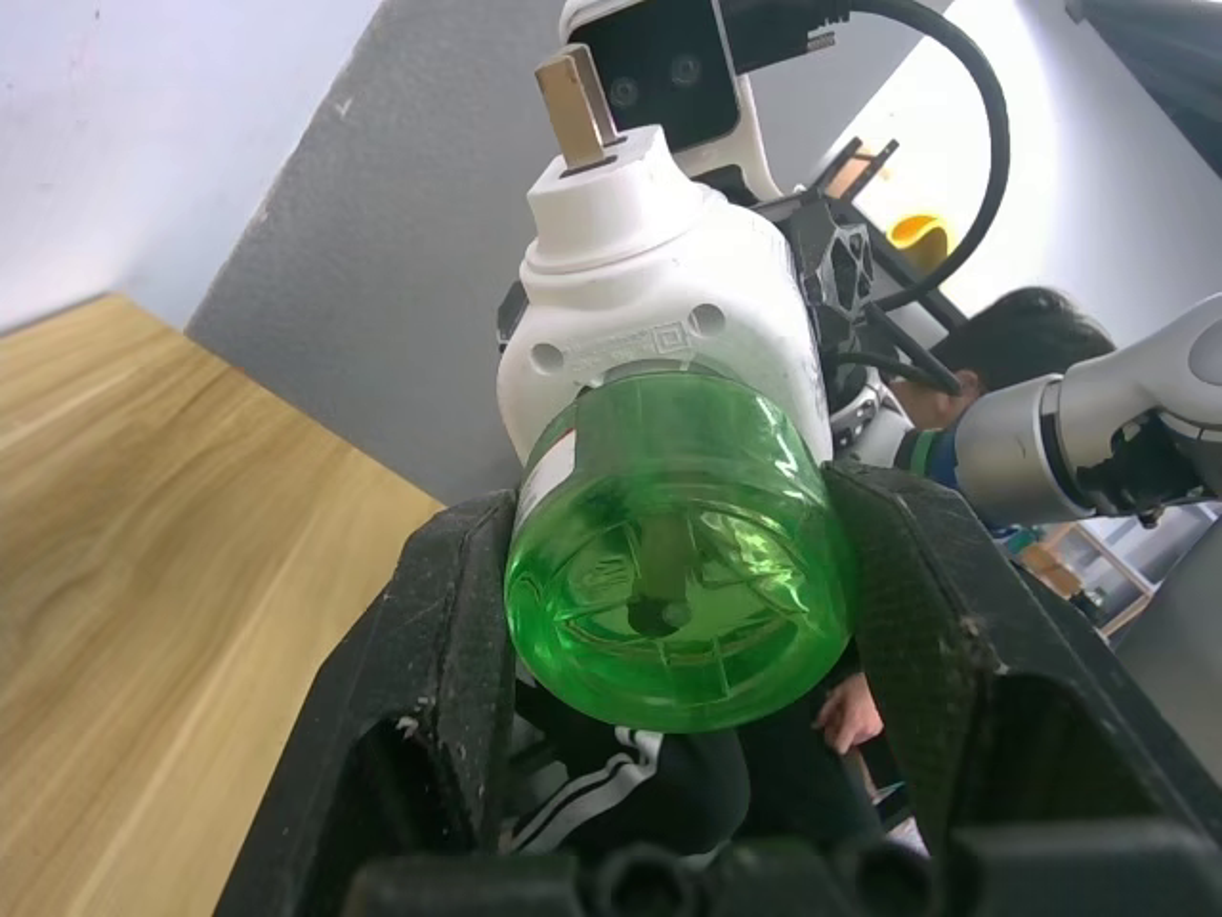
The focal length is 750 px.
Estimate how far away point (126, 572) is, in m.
0.349
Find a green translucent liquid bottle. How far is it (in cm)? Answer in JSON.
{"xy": [680, 574], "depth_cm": 9.1}
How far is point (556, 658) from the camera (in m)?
0.095
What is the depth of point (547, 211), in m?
0.114
